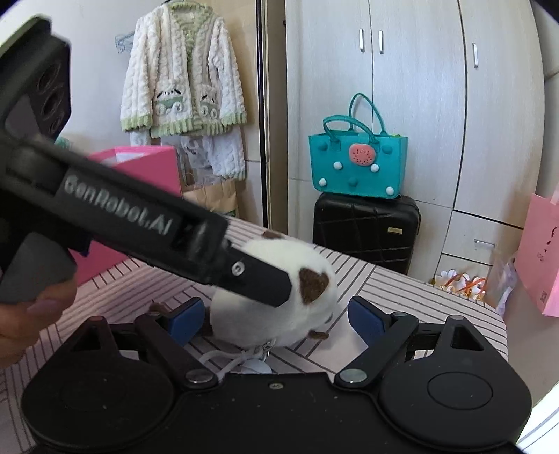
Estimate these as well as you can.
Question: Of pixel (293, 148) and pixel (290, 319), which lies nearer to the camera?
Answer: pixel (290, 319)

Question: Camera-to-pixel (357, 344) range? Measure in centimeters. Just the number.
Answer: 17.2

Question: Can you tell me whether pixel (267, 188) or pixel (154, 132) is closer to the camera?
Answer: pixel (154, 132)

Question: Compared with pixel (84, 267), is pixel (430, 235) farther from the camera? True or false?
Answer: True

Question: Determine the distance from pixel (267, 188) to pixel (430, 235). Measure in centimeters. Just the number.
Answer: 83.3

